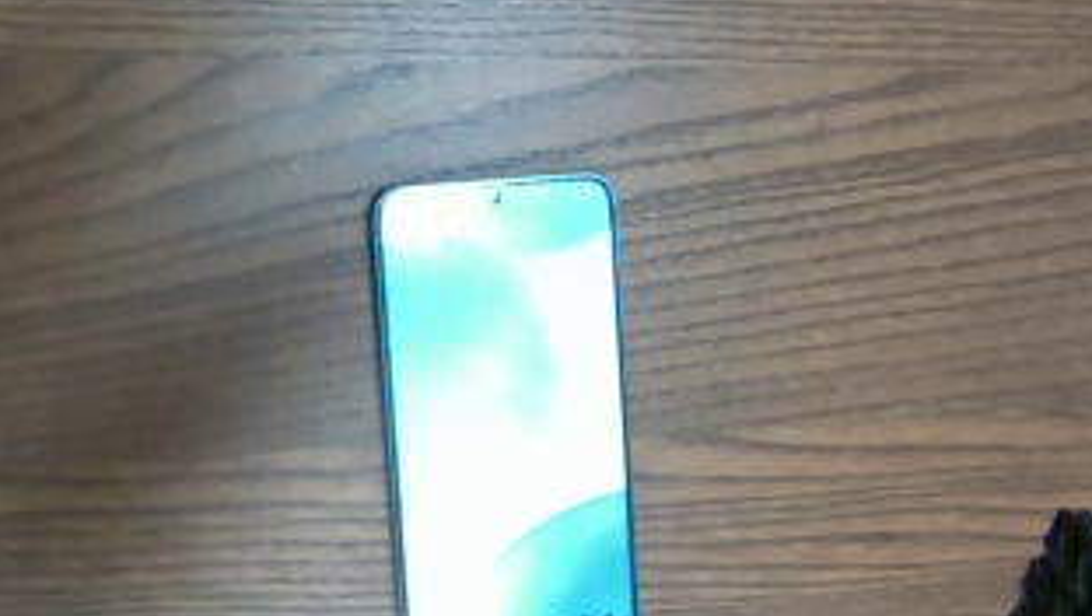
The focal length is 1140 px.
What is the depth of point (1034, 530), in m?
0.40
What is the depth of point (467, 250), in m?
0.35
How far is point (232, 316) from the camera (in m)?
0.34
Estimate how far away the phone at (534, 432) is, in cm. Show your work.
Physical size ≈ 7.3 cm
Edge pixels: (390, 441), (624, 428)
Apparent size = √((624 - 390)² + (441 - 428)²) = 234 px
Depth = focal length × physical size / apparent size = 1140 × 7.3 / 234 = 35.6 cm
